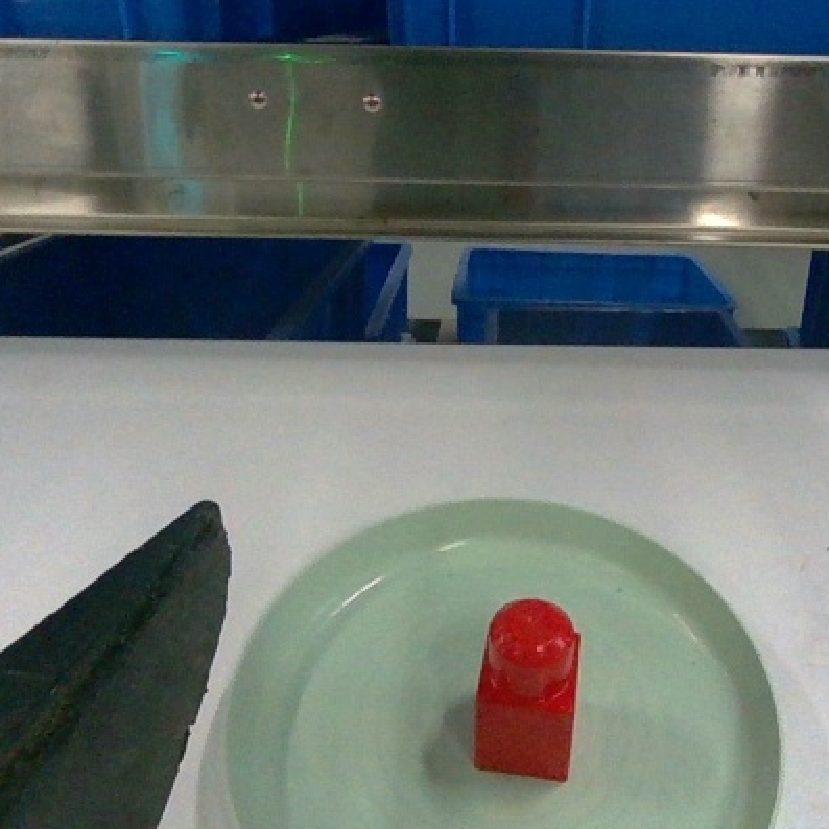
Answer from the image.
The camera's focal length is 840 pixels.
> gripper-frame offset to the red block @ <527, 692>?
0.2 centimeters to the left, 15.4 centimeters down and 9.5 centimeters forward.
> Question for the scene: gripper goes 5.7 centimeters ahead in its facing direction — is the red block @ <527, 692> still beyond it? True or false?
True.
